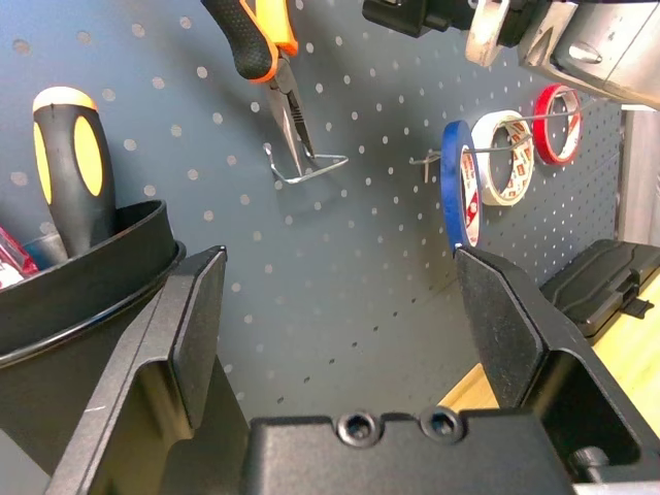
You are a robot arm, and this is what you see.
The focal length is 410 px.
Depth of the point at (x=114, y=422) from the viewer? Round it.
~7 centimetres.

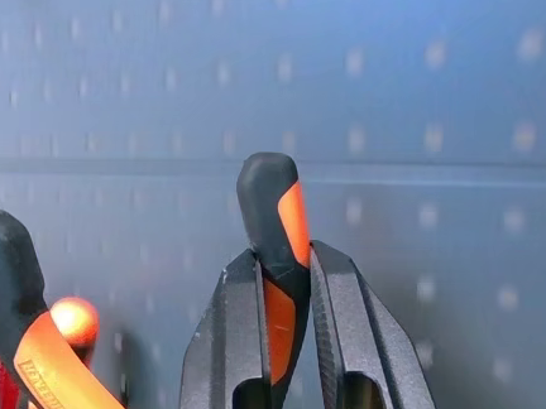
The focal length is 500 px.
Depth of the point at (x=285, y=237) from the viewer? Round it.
~12 centimetres.

